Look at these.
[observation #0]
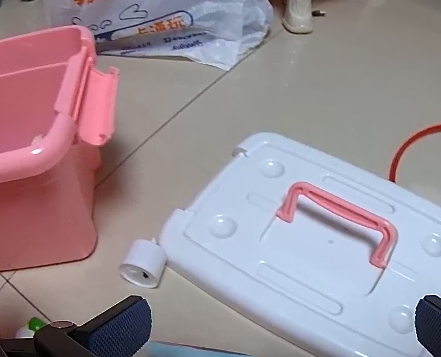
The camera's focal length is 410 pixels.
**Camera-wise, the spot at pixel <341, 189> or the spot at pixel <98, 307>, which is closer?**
spot at pixel <98, 307>

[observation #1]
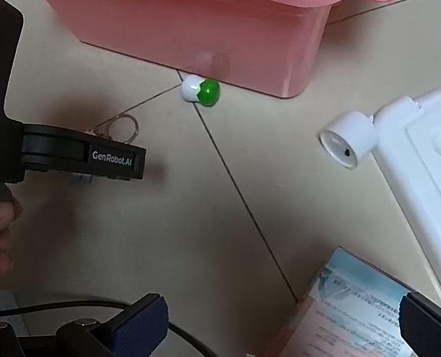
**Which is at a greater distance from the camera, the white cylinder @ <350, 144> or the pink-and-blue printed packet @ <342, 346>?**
white cylinder

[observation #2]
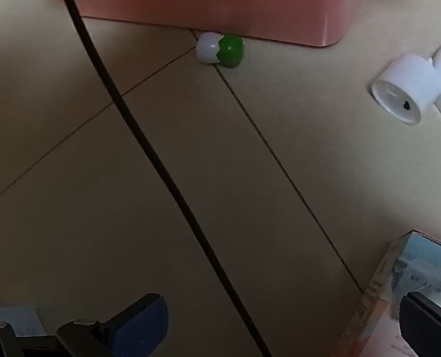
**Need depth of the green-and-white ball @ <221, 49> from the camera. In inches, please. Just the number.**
10.2

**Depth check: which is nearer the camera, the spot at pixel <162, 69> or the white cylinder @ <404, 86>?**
white cylinder @ <404, 86>

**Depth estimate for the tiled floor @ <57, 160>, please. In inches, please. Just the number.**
11.7

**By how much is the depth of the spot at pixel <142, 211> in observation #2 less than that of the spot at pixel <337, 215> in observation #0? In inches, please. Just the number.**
4.3

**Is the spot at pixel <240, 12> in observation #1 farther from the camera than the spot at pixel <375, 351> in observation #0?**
nope

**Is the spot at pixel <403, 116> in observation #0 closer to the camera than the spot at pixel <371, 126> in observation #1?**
nope

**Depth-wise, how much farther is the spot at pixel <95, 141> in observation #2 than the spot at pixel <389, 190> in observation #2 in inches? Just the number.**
2.3

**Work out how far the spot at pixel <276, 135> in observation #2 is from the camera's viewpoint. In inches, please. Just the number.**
10.1

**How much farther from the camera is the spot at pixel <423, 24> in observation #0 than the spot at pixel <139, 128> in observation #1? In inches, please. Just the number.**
14.7

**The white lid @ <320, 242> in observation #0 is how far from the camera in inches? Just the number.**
14.2

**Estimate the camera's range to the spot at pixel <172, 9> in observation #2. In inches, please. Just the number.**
10.3

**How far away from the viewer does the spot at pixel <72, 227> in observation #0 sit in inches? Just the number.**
13.0

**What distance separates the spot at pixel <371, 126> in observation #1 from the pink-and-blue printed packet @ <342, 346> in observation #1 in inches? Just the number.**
6.3

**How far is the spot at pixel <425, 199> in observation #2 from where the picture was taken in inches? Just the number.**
8.9

